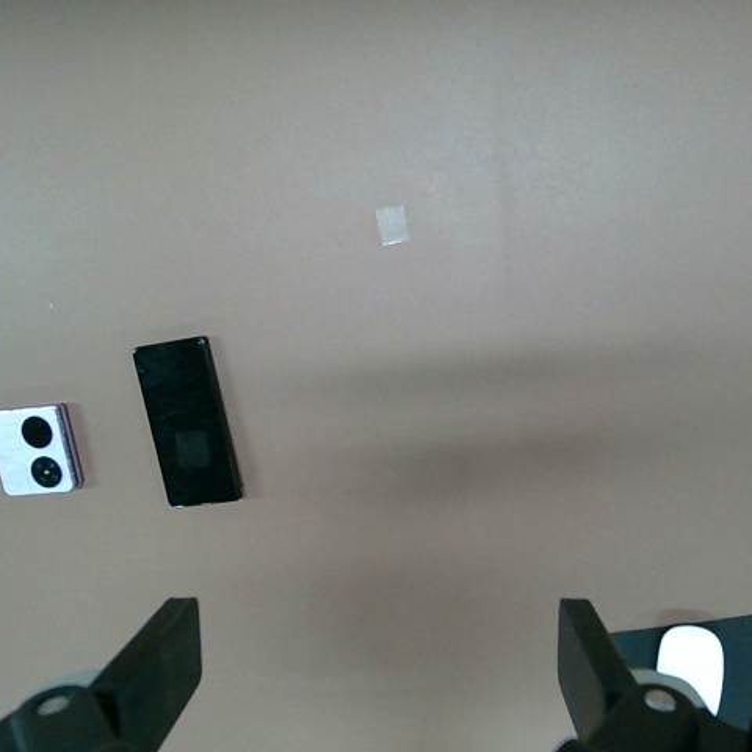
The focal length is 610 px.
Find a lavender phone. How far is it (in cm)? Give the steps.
Location: (30, 451)
Opposite edges: (24, 408), (43, 492)
Apparent size = √((43 − 24)² + (492 − 408)²) = 86 px
Physical size ≈ 8.4 cm
Distance from the camera = focal length × physical size / apparent size = 610 × 8.4 / 86 = 59.6 cm
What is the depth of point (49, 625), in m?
0.629
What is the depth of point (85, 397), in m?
0.574
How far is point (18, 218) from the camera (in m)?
0.544
